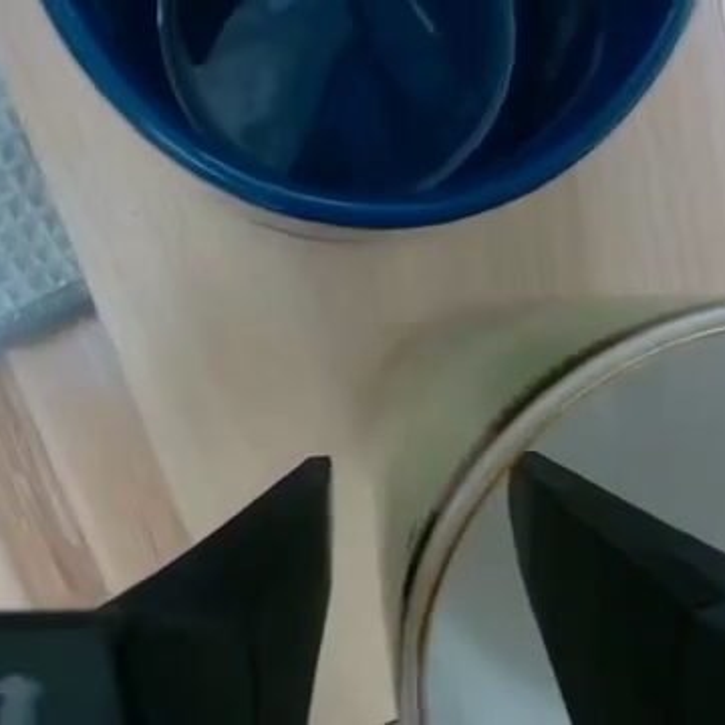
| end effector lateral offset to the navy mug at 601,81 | right 1.3 inches |
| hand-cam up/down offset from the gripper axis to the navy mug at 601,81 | up 2.5 inches |
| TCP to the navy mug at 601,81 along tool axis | 1.2 inches |
